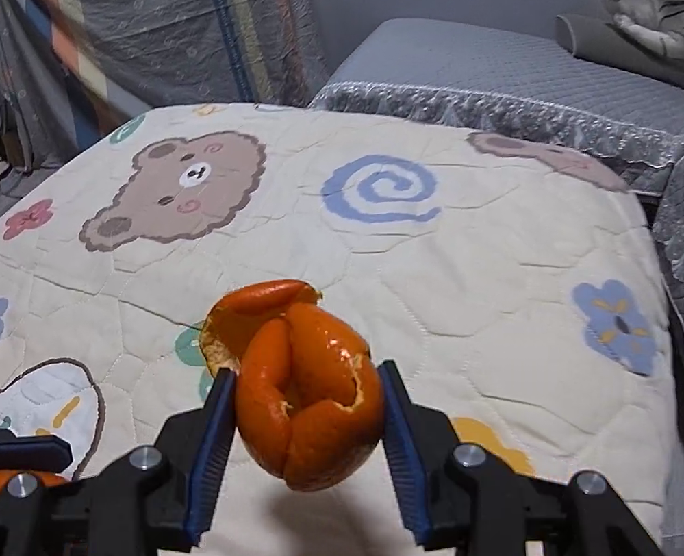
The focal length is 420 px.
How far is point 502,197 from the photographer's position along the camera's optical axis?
1.146ft

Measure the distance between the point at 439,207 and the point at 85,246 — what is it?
0.336 meters

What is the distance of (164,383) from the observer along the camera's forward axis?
25.0cm

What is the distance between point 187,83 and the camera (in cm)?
143.8

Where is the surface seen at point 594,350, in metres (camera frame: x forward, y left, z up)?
(0.229, -0.161, -0.046)

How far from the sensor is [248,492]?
0.196 metres

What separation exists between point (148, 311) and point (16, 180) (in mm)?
2406

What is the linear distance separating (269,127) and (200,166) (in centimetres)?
10.9

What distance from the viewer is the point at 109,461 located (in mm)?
207

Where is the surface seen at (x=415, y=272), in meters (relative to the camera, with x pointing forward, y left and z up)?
(0.295, -0.052, 0.004)

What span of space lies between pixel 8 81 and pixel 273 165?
2.179 metres

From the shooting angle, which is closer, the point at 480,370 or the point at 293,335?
the point at 293,335

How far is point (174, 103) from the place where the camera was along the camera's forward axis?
1.504m

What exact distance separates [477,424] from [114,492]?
0.189 meters

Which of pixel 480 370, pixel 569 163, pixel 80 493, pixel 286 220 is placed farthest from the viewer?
pixel 569 163

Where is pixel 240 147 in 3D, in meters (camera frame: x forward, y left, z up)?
(0.466, 0.117, 0.153)

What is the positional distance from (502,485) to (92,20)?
1.949m

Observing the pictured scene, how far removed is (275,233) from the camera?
348 millimetres

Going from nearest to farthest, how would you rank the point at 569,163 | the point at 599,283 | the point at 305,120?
1. the point at 599,283
2. the point at 569,163
3. the point at 305,120

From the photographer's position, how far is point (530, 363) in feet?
0.754

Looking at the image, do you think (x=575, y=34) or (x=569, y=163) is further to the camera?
(x=575, y=34)

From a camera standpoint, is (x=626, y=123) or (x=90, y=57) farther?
(x=90, y=57)

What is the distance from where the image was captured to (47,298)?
1.024 feet
